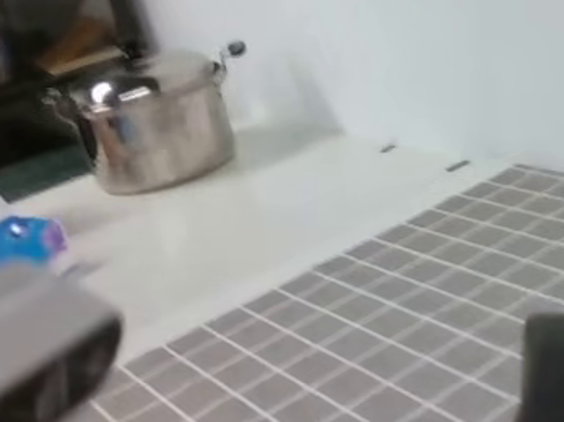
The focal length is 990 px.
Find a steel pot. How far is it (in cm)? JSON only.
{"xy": [151, 120], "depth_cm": 127.5}
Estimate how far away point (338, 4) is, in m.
1.259
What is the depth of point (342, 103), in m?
1.341
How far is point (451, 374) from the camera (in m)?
0.701
